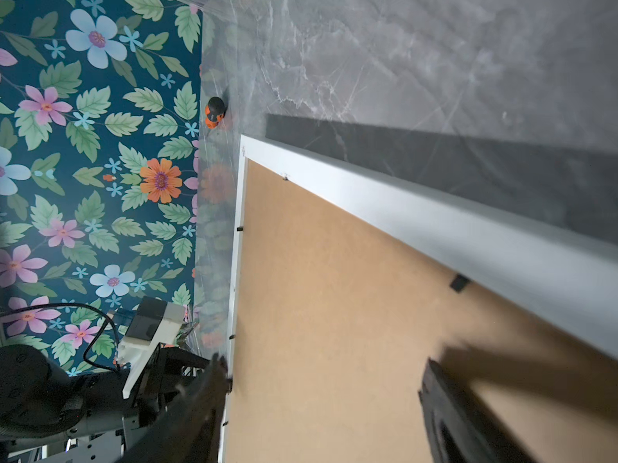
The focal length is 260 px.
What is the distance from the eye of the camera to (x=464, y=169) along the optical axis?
10.3 centimetres

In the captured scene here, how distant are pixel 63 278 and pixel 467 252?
2.817 feet

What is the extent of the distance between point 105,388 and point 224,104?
36.3 cm

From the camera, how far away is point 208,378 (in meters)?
0.086

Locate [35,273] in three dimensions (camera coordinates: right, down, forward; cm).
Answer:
(-61.7, 8.8, 62.7)

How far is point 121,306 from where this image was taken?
742 millimetres

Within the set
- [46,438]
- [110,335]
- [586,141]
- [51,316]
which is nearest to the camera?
[586,141]

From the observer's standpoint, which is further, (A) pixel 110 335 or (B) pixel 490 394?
(A) pixel 110 335

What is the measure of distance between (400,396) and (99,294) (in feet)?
2.725

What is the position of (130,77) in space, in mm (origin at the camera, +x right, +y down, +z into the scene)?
(-379, -309, 572)

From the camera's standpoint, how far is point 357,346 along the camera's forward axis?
13.0 cm

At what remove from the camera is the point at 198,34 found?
0.594 m

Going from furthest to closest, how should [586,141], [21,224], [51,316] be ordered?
[51,316]
[21,224]
[586,141]

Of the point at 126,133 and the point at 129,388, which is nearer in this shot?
the point at 129,388

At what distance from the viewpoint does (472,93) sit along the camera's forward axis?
99 mm

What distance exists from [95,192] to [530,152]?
0.778 metres

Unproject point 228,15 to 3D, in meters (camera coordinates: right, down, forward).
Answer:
(-0.116, -0.296, 0.381)

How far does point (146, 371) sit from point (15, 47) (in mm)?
592

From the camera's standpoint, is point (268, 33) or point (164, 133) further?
point (164, 133)

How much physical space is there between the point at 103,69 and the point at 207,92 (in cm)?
23.6

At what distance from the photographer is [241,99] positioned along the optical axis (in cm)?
33.8

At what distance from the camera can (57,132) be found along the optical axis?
0.554m

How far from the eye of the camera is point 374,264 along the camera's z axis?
0.121 m
